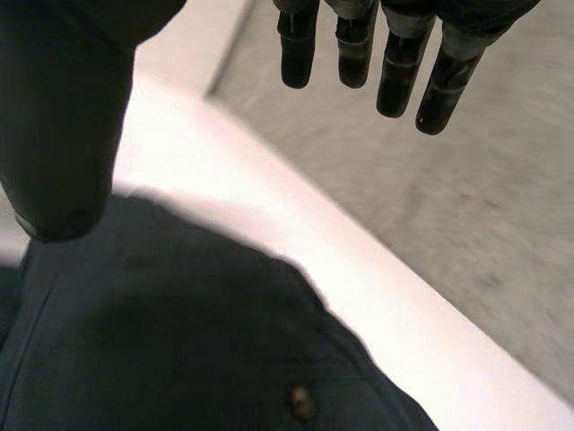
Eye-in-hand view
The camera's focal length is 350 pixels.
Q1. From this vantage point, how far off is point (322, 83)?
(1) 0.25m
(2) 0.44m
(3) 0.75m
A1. 3

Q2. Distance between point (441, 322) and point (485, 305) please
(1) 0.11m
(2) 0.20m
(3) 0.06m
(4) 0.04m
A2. 1

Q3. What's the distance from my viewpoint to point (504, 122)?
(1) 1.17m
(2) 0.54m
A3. 2

